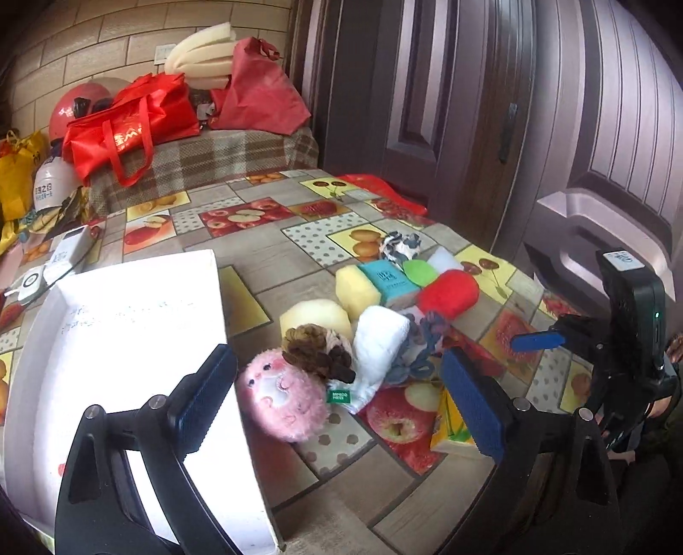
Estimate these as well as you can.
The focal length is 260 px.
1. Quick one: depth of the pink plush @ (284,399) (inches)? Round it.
Roughly 6 inches.
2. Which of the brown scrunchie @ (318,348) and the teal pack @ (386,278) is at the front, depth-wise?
The brown scrunchie.
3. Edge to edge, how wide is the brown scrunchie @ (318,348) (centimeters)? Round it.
Roughly 5 centimeters.
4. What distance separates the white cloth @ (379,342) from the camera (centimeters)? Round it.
Roughly 19 centimeters.
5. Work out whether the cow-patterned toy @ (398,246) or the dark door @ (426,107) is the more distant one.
The dark door.
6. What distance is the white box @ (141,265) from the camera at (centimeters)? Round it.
Roughly 25 centimeters.
